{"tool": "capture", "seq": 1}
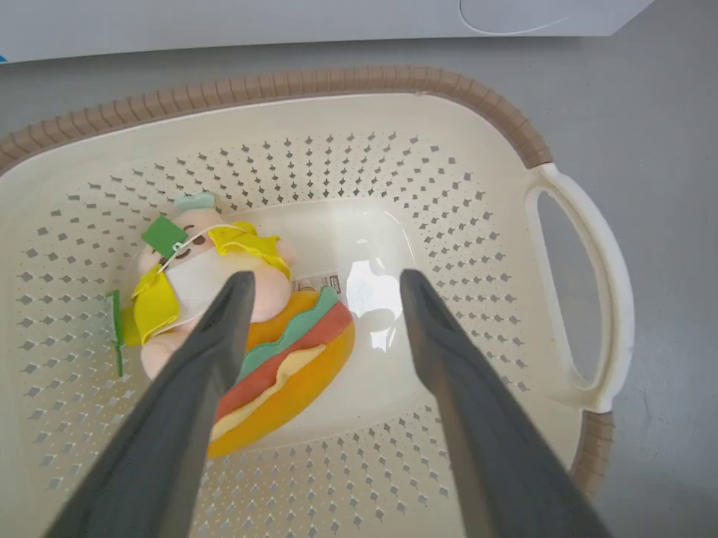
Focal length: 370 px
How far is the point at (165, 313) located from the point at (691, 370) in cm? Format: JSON {"result_cm": 45.1}
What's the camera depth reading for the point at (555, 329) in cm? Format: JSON {"result_cm": 18.9}
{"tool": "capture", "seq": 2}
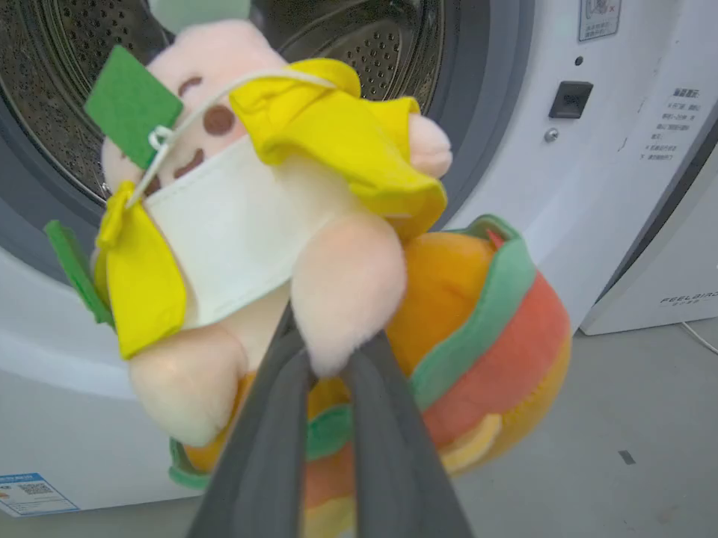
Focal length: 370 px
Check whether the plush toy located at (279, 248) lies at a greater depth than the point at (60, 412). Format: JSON {"result": false}
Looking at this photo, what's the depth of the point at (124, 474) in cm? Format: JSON {"result_cm": 36.5}
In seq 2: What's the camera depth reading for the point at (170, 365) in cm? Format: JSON {"result_cm": 10.2}
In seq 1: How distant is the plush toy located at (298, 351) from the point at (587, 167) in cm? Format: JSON {"result_cm": 31.8}
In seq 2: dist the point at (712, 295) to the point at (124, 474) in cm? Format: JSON {"result_cm": 100.3}
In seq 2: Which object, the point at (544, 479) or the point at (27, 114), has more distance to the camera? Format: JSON {"result": "point at (544, 479)"}
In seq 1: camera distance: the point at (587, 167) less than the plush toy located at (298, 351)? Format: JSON {"result": false}
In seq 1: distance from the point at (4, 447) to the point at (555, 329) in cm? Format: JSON {"result_cm": 28.5}
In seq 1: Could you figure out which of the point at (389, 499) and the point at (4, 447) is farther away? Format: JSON {"result": "point at (389, 499)"}
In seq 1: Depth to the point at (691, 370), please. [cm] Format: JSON {"result_cm": 34.5}
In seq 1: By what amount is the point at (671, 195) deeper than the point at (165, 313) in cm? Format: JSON {"result_cm": 13.3}
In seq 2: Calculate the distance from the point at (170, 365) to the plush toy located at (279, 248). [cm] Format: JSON {"result_cm": 4.7}
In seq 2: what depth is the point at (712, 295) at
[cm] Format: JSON {"result_cm": 71.7}
